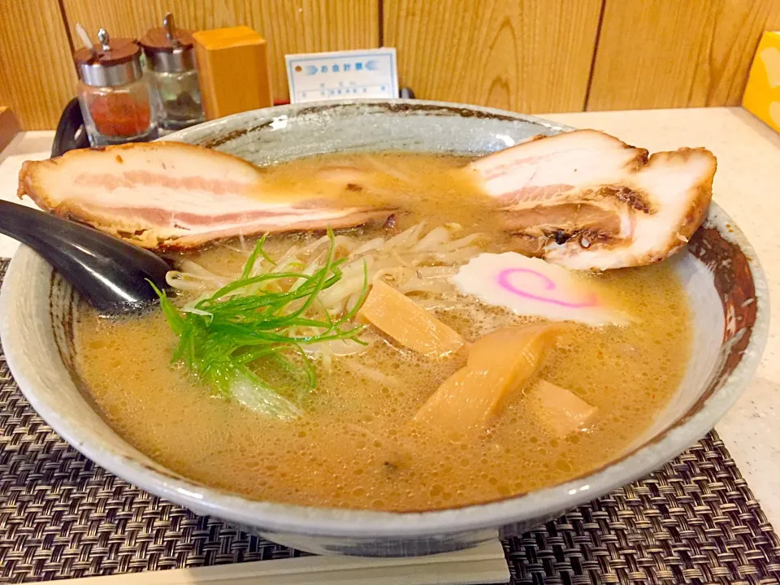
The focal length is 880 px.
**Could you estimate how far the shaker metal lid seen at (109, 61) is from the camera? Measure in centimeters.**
I'd say 58.6 centimeters.

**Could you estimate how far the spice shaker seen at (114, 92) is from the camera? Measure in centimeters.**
I'd say 60.9 centimeters.

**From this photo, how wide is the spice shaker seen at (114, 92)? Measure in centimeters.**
4.9 centimeters or so.

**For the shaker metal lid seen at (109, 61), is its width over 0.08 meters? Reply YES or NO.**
NO

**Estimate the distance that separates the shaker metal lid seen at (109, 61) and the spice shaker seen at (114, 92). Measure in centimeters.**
About 2.8 centimeters, straight-line.

